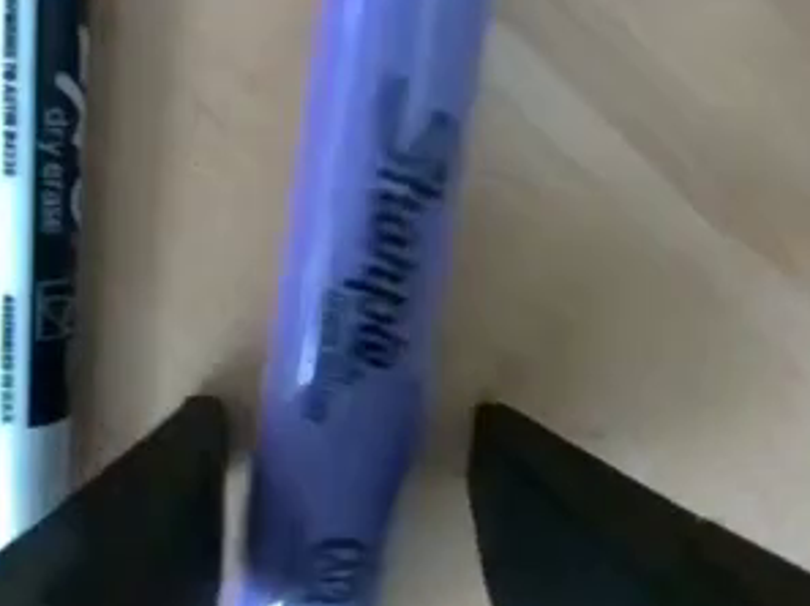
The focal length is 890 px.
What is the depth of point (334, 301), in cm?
7.6
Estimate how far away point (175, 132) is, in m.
0.083
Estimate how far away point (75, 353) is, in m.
0.089
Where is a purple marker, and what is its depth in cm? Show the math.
Pixel: (375, 287)
Opposite edges: (288, 257), (442, 282)
Apparent size = √((442 − 288)² + (282 − 257)²) = 156 px
Real size ≈ 1.4 cm
Depth = focal length × real size / apparent size = 890 × 1.4 / 156 = 8.0 cm
